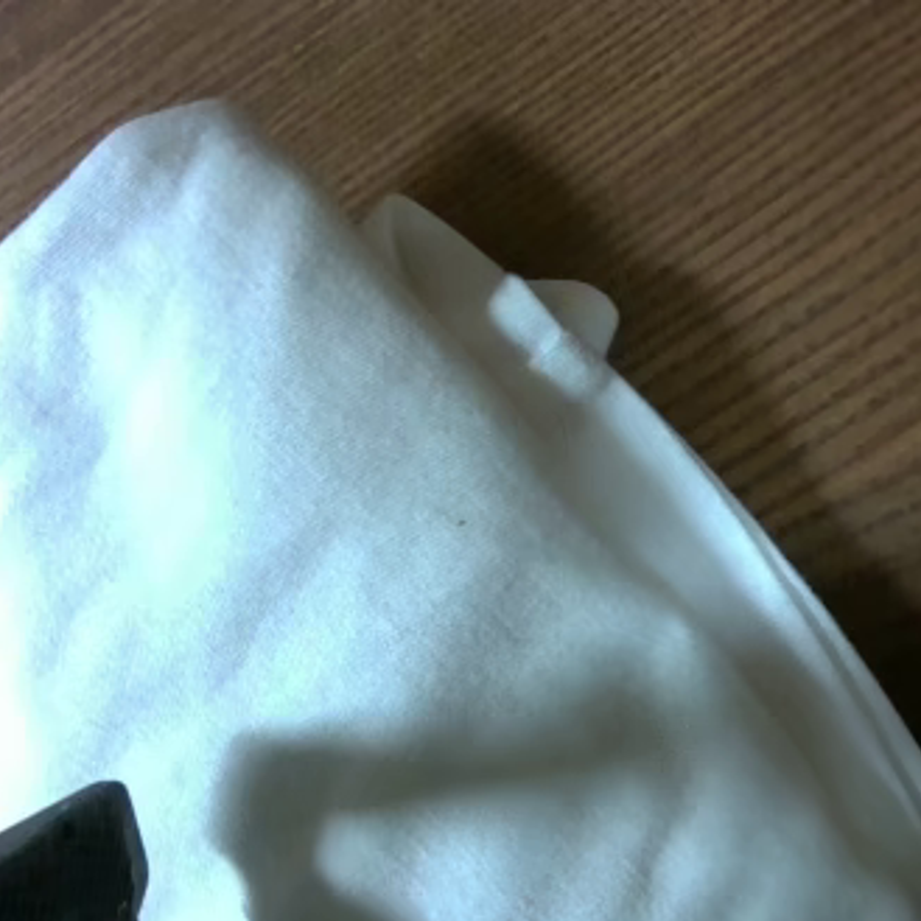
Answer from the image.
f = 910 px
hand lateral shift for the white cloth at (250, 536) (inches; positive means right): -1.6
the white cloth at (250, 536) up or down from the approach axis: up
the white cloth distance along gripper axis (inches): 0.9
